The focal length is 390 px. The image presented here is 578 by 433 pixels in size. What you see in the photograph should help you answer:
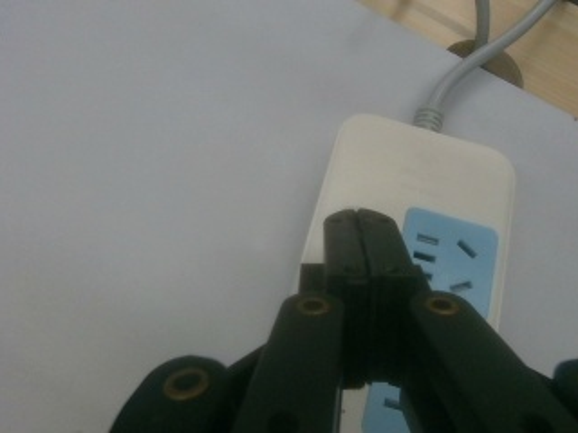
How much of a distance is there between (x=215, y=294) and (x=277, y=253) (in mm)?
29

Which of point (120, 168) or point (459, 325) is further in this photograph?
point (120, 168)

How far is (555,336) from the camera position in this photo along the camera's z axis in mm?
157

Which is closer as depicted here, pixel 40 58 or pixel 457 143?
pixel 457 143

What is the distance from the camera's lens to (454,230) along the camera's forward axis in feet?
0.454

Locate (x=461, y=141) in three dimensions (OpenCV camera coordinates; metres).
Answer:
(0.069, -0.030, 0.152)

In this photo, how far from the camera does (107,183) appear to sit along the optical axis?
173 mm

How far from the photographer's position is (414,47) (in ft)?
0.651

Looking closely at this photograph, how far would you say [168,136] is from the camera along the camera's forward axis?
0.180m

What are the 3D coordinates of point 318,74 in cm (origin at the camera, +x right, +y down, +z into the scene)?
(1.5, -7.0, 19.2)

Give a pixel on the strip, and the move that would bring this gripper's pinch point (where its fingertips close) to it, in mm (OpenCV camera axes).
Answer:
(443, 184), offset (41, -18, 33)

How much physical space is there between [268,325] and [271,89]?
109 millimetres

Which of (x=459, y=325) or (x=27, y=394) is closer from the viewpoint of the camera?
(x=459, y=325)

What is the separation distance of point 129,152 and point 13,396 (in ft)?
0.331

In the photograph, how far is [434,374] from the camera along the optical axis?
0.059 m

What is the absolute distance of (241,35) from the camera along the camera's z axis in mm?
197

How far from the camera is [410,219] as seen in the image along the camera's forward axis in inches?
5.50

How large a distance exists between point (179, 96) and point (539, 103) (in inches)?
7.09
